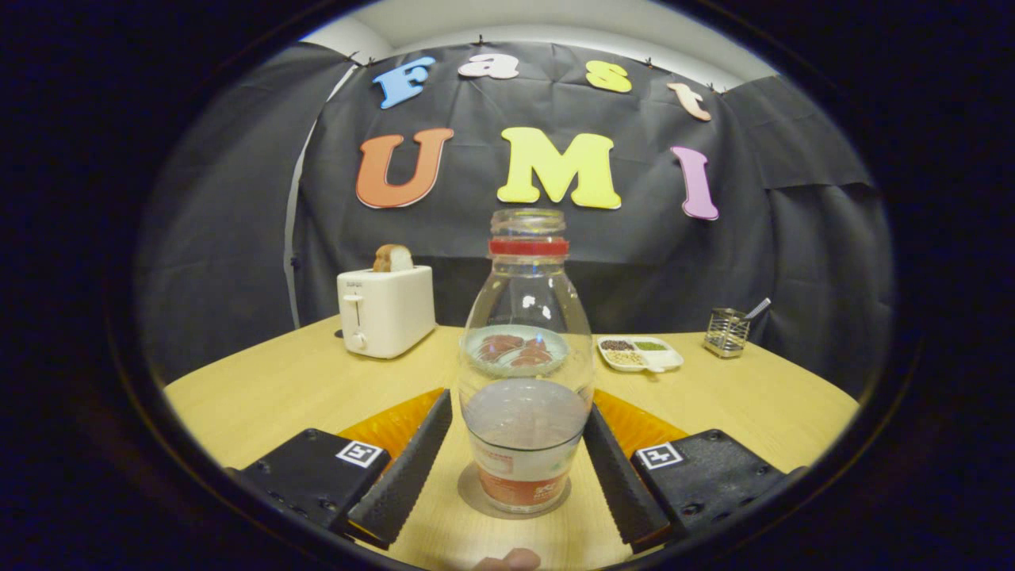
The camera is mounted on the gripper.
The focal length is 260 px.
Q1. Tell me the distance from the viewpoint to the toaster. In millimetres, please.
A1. 380

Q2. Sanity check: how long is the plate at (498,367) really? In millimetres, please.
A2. 42

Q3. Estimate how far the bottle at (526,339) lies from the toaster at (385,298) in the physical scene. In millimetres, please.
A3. 354

